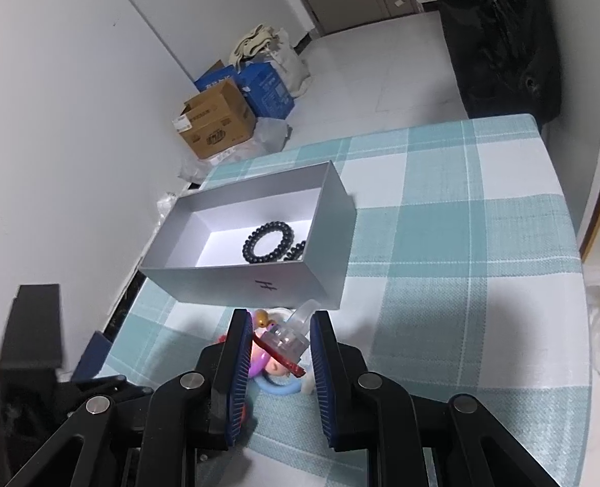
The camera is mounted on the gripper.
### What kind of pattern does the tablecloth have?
A checked (plaid) pattern

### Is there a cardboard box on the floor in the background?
Yes, a brown one.

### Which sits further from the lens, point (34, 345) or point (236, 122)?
point (236, 122)

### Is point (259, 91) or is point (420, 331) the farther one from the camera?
point (259, 91)

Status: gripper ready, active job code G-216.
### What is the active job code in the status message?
G-216

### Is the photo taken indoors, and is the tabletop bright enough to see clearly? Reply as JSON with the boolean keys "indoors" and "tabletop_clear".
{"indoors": true, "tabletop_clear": true}

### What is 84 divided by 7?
12

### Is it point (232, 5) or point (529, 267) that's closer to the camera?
point (529, 267)

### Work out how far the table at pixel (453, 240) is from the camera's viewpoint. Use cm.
21.8 cm

